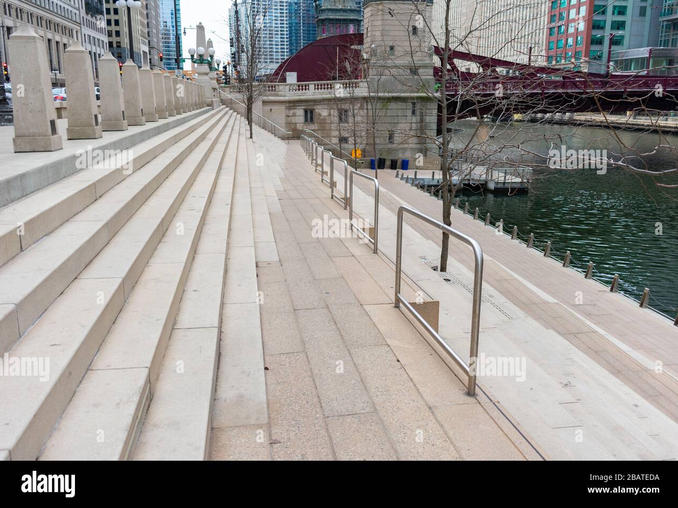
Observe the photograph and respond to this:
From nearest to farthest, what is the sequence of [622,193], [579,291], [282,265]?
[282,265] < [579,291] < [622,193]

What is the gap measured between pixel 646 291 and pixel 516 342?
33.0 ft

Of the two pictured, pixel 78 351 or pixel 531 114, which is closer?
pixel 78 351

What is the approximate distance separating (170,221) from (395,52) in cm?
4704

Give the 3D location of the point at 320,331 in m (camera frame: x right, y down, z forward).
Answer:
(-0.18, 0.76, 5.62)

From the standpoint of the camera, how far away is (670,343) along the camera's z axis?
1279cm

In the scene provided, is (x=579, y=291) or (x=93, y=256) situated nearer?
(x=93, y=256)

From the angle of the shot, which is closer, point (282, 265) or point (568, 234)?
point (282, 265)

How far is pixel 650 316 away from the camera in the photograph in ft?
48.5

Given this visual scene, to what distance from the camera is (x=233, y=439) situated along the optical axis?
366 centimetres

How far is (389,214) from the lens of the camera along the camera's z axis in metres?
10.1

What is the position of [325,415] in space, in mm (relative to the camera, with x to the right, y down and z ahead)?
(-94, 1148, 4078)

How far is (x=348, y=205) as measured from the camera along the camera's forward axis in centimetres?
1194

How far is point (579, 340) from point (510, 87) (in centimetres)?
501

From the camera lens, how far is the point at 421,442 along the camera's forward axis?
3.74m

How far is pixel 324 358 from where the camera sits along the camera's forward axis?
502 centimetres

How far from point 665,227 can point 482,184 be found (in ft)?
49.2

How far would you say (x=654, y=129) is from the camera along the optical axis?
290cm

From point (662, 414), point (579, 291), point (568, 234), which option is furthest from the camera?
point (568, 234)

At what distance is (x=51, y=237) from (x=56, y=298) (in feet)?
3.49

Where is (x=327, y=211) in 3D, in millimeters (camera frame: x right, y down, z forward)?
(-230, -872, 11829)

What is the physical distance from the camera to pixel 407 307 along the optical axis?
5963 mm

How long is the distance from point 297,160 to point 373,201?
11.2 m
